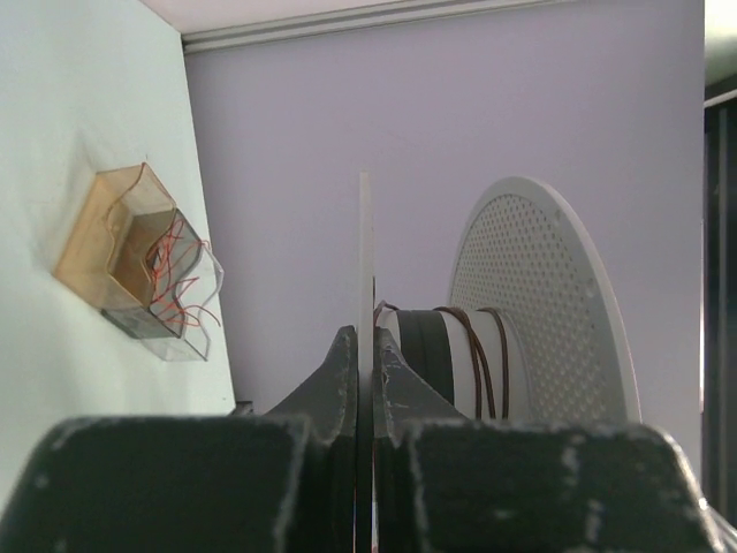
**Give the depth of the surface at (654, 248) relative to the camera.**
85.9 centimetres

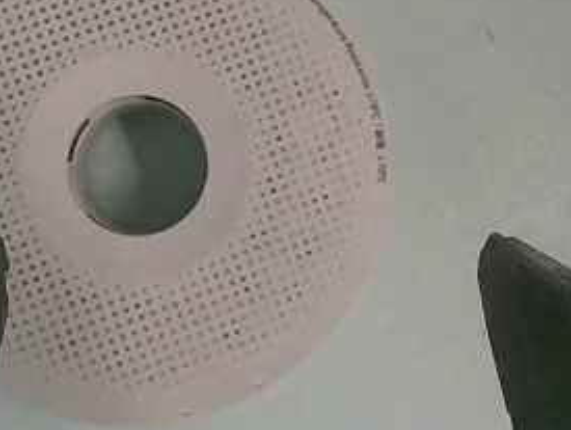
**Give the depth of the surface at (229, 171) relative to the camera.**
31.5 centimetres

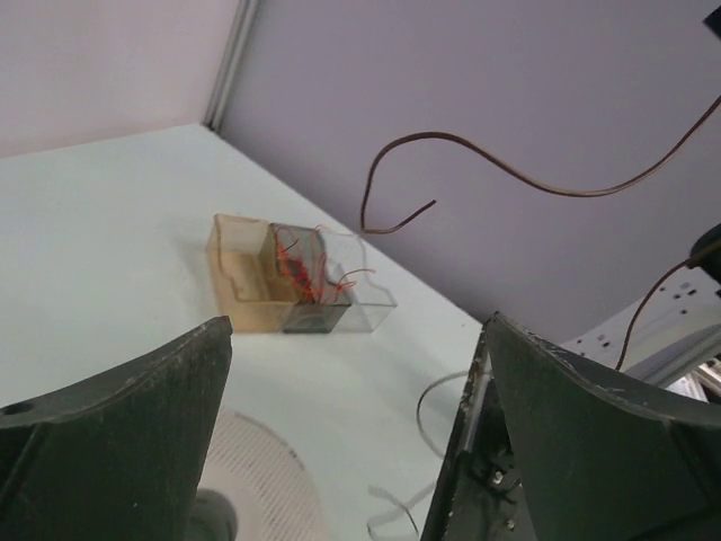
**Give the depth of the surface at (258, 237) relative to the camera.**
64.9 centimetres

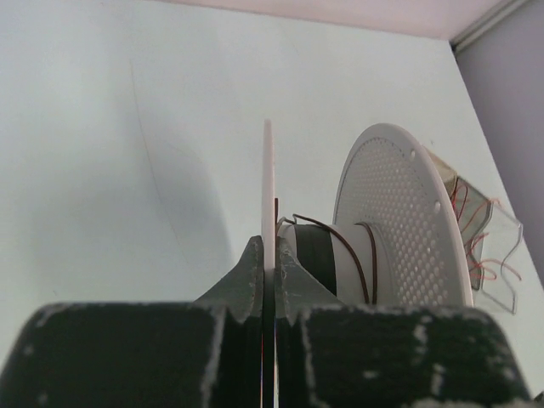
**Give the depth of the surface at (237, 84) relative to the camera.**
46.9 centimetres

